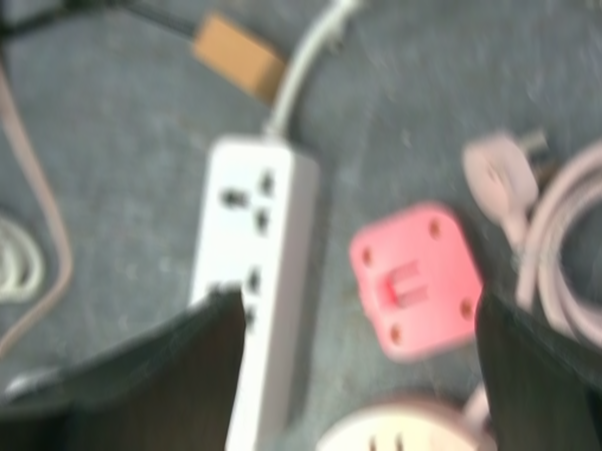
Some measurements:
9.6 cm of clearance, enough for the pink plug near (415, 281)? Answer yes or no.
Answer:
Yes.
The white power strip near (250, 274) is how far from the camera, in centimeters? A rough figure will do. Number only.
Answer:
26
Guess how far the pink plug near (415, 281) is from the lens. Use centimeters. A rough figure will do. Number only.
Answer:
24
